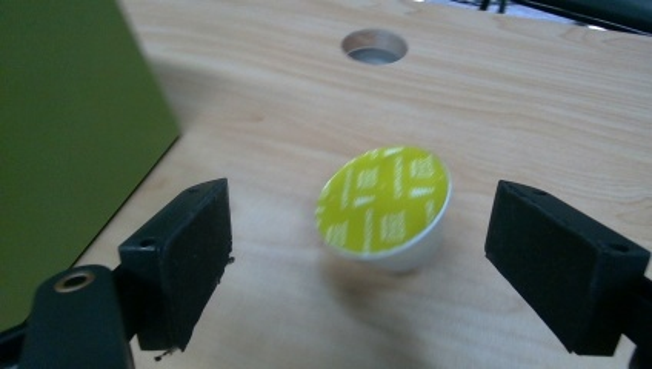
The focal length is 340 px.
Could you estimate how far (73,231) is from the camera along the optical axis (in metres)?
0.142

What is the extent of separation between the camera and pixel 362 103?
0.700 feet

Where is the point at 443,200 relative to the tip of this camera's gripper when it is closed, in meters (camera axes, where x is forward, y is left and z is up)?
(0.001, -0.031, 0.001)

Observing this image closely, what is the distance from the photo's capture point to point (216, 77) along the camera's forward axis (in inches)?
9.20

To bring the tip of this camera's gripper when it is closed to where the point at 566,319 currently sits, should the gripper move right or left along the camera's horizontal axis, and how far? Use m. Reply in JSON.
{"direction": "right", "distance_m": 0.041}

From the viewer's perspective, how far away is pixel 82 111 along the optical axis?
0.134m

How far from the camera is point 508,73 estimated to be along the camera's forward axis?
9.11 inches

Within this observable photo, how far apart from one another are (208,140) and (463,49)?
196mm

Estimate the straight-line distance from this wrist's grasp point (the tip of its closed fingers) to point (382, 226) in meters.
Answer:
0.015

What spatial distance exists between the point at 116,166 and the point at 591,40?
33.5cm

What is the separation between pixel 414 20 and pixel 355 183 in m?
0.205

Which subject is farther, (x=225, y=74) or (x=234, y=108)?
(x=225, y=74)

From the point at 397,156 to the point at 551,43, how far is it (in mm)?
208

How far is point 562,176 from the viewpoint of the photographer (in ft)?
0.575

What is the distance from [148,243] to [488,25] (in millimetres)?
301

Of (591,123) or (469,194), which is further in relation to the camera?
(591,123)

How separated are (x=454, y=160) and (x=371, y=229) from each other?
0.089 m

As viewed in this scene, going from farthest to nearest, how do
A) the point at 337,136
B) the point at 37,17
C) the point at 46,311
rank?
the point at 337,136 → the point at 37,17 → the point at 46,311

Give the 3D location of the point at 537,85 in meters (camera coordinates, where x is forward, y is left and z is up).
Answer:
(0.223, -0.142, 0.066)

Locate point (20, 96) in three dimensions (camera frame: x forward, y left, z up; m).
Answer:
(0.112, 0.102, 0.030)

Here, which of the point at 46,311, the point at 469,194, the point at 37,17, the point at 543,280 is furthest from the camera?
the point at 469,194

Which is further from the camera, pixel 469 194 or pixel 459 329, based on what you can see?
pixel 469 194

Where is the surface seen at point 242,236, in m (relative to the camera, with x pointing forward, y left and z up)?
(0.156, 0.039, -0.024)

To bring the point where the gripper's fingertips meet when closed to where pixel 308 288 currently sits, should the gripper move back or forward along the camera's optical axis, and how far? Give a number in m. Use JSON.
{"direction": "forward", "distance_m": 0.028}

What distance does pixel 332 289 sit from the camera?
0.140 meters

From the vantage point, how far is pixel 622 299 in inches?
2.46

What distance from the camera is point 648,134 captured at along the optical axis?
19.3 cm
